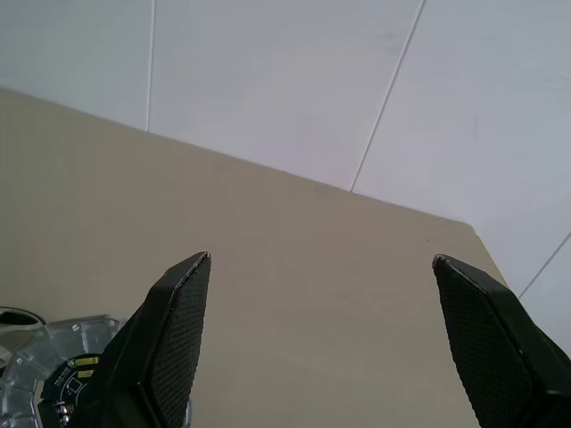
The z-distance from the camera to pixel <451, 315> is 9.4 centimetres.
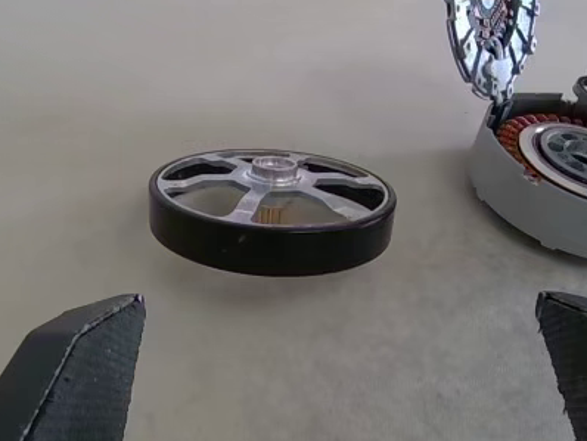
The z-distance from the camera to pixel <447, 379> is 17.6 centimetres.
